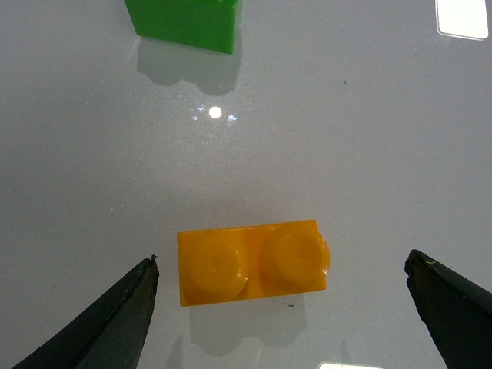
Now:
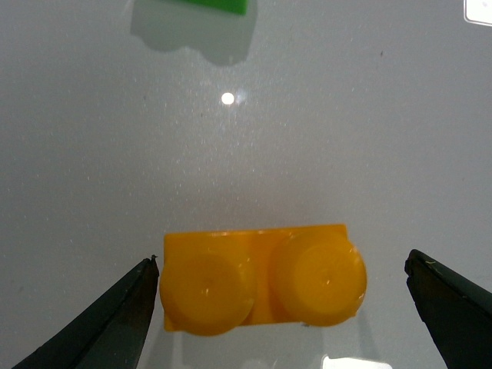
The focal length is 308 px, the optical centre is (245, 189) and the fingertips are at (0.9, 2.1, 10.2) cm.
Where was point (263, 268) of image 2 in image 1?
[254, 254]
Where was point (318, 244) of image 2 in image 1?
[293, 233]
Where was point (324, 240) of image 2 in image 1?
[299, 230]
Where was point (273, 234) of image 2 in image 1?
[260, 229]
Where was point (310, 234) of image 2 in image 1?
[288, 227]
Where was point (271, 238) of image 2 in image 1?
[259, 232]
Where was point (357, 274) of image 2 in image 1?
[323, 255]
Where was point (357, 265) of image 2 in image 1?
[323, 249]
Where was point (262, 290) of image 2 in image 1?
[254, 271]
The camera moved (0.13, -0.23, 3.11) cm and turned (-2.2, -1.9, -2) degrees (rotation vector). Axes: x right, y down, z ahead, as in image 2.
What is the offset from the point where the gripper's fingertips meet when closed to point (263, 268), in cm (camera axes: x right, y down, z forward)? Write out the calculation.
Match in image 1: (254, 254)
Lens distortion: small
Corrected for the turn = (254, 254) rotated by (2.2, 1.9, 2) degrees = (262, 242)
Parallax in y = 242 - 268 = -26 px
Pixels from centre = 242 - 189 = 53 px
Depth = (focal length × move down - pixels from centre × move ahead) / parallax = (308 × (-0.23) - 53 × 3.11) / (-26) = (-70.84 - 164.83) / (-26) = -235.67 / (-26) = 9.1 cm
Right of the camera = (x - centre x) × depth / focal length = (263 - 245) × 9.1 / 308 = 0.5 cm
Down from the camera = (y - centre y) × depth / focal length = (268 - 189) × 9.1 / 308 = 2.3 cm
From the fingertips = (right, down, depth) - fingertips = (0.5, 2.3, 9.1) - (0.9, 2.1, 10.2) = (-0.4, 0.2, -1.1) cm
Between the fingers? yes
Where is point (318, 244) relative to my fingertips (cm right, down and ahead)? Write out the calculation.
Match in image 1: (293, 233)
Lens distortion: small
Corrected for the turn = (293, 233) rotated by (2.2, 1.9, 2) degrees = (302, 223)
Parallax in y = 223 - 244 = -21 px
Pixels from centre = 223 - 189 = 34 px
Depth = (focal length × move down - pixels from centre × move ahead) / parallax = (308 × (-0.23) - 34 × 3.11) / (-21) = (-70.84 - 105.74) / (-21) = -176.58 / (-21) = 8.4 cm
Right of the camera = (x - centre x) × depth / focal length = (318 - 245) × 8.4 / 308 = 2.0 cm
Down from the camera = (y - centre y) × depth / focal length = (244 - 189) × 8.4 / 308 = 1.5 cm
From the fingertips = (right, down, depth) - fingertips = (2.0, 1.5, 8.4) - (0.9, 2.1, 10.2) = (1.1, -0.6, -1.8) cm
Between the fingers? maybe
